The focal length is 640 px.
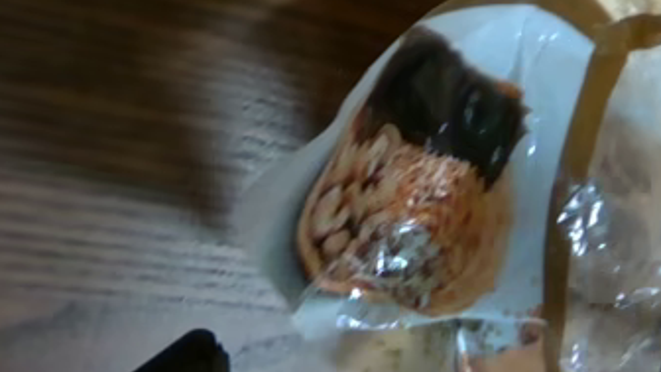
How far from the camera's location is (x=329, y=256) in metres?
0.089

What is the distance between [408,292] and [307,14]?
1.70 inches

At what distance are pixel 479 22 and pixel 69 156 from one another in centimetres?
6.6

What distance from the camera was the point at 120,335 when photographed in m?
0.125

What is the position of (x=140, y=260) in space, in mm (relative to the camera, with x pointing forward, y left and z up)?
(117, 32, -12)

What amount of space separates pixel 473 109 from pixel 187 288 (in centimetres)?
6.5

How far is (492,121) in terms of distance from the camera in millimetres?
82

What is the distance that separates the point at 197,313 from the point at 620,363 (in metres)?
0.074

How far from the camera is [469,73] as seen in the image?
0.264 feet

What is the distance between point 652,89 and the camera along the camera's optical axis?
0.280 ft

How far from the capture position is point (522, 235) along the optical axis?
89mm

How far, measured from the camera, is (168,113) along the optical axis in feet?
0.338

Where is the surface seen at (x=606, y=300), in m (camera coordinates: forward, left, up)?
(0.094, -0.042, -0.018)

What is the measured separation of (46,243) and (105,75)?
1.26 inches

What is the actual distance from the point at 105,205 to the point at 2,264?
0.067ft

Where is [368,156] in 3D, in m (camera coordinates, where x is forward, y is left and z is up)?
(0.084, -0.005, 0.004)

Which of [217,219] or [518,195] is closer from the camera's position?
[518,195]

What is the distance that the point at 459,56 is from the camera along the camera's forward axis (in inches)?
3.14

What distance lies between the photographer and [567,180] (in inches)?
3.45

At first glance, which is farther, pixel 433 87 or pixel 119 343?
pixel 119 343

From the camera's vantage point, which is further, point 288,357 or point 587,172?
point 288,357
